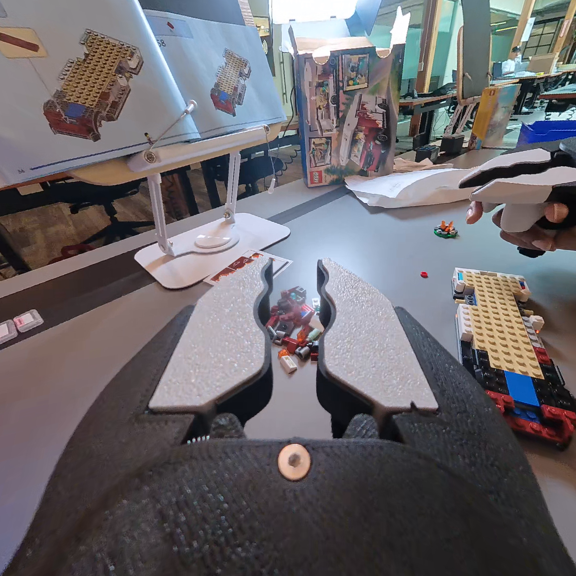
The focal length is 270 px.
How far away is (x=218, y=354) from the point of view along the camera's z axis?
0.077 meters

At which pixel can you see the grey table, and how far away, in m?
(374,253), 0.382 m

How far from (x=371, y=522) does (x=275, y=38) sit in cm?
487.3

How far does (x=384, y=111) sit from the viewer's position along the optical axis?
58.1cm

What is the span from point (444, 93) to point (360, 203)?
3630mm

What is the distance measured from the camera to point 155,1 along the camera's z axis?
279 mm

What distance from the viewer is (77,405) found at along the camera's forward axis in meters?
0.235

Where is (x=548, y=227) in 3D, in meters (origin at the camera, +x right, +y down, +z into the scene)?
(0.256, -0.060, 0.252)

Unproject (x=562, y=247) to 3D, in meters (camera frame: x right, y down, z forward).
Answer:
(0.290, -0.043, 0.272)

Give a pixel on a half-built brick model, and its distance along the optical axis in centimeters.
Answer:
[498,333], 22.3 centimeters

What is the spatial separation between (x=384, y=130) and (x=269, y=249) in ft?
1.427

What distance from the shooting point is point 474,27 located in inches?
34.68

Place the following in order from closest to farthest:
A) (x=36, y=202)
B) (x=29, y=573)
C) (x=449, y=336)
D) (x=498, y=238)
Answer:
1. (x=29, y=573)
2. (x=449, y=336)
3. (x=498, y=238)
4. (x=36, y=202)

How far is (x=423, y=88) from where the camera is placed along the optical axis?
14.344 feet

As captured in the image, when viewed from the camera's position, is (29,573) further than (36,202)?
No

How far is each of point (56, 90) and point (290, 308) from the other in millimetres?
281

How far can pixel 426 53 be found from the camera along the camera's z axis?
4.191 meters

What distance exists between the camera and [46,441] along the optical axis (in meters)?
0.213

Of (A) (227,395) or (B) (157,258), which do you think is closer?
(A) (227,395)
